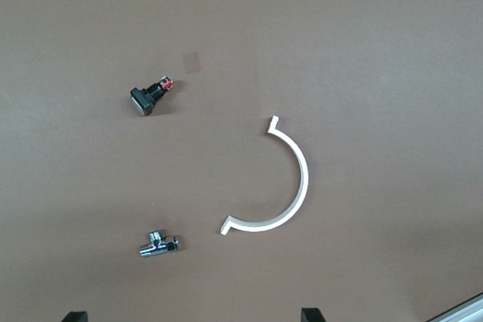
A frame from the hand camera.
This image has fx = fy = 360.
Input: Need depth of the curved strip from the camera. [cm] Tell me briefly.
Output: Around 54.3 centimetres.
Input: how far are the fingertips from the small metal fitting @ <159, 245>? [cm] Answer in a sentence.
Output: It's 40.5 centimetres.
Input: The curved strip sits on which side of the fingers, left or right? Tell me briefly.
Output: Right for the curved strip.
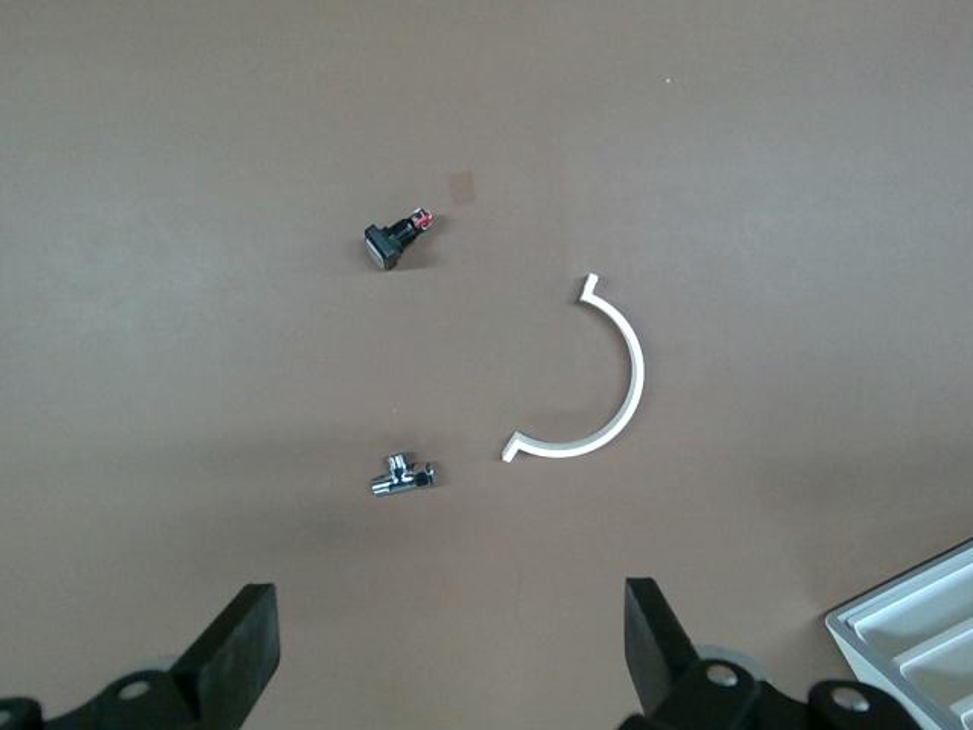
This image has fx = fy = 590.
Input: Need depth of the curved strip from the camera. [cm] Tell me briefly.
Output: Around 55.5 centimetres.
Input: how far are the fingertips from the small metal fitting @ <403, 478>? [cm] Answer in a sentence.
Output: It's 41.5 centimetres.
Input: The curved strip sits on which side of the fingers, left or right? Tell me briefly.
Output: Right for the curved strip.
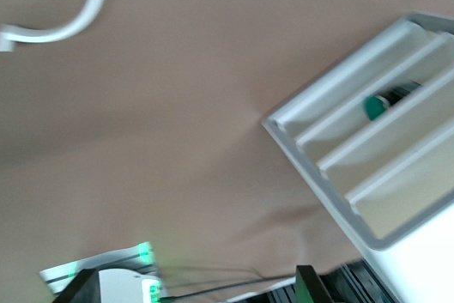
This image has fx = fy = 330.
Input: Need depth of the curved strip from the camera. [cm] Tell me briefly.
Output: Around 36.5 centimetres.
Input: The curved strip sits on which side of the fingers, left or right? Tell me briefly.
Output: Left for the curved strip.
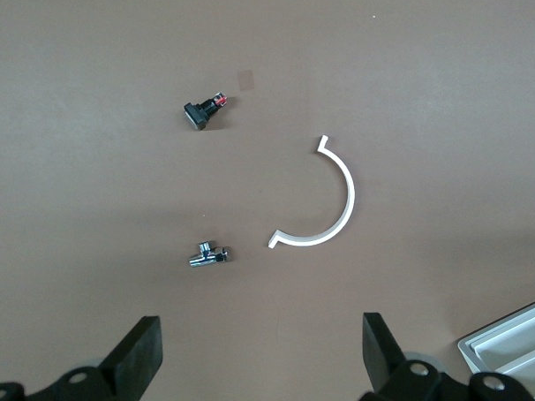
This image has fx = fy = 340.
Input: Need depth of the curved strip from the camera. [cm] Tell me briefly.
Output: Around 53.3 centimetres.
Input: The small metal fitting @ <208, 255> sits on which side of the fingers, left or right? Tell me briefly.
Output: Left for the small metal fitting @ <208, 255>.
